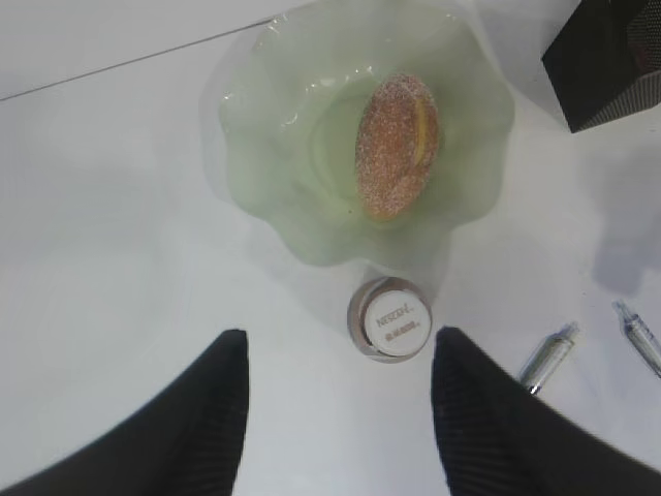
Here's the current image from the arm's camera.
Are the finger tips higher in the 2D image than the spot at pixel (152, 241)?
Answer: No.
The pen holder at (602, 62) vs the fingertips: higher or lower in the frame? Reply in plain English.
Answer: The pen holder at (602, 62) is higher in the frame.
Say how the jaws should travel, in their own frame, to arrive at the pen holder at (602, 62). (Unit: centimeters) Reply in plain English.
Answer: Shift 18.2 centimetres to the right, 5.5 centimetres up and 26.9 centimetres forward.
